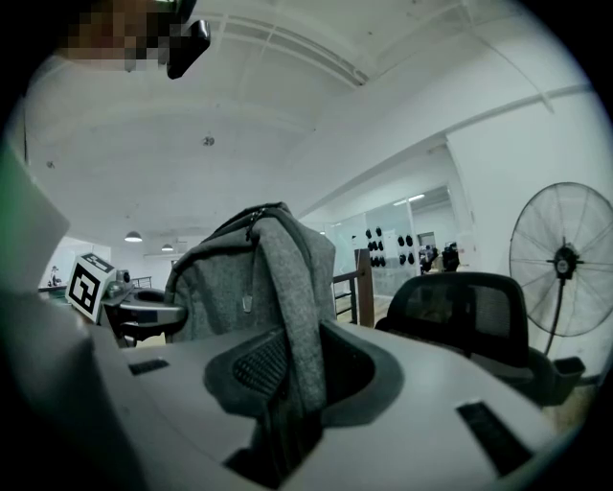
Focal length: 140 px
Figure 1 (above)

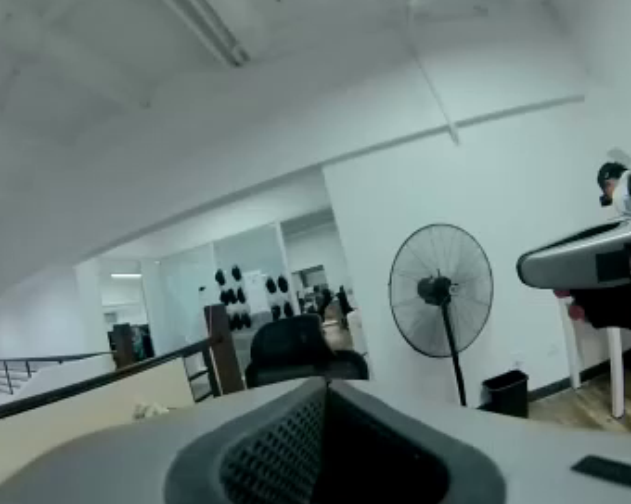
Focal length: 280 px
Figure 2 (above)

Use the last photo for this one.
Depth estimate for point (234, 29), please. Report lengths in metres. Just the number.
1.9

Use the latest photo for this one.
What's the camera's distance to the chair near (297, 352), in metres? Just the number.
1.0

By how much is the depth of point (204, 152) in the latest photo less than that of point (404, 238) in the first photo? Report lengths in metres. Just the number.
0.6

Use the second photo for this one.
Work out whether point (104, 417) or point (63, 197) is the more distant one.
point (63, 197)

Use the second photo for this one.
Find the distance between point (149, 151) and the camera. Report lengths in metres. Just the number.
2.6

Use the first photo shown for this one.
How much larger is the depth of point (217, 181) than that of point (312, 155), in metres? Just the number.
1.0

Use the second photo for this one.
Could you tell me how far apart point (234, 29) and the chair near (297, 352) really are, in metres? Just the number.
2.5

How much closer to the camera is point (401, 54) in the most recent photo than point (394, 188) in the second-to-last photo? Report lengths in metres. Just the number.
1.0

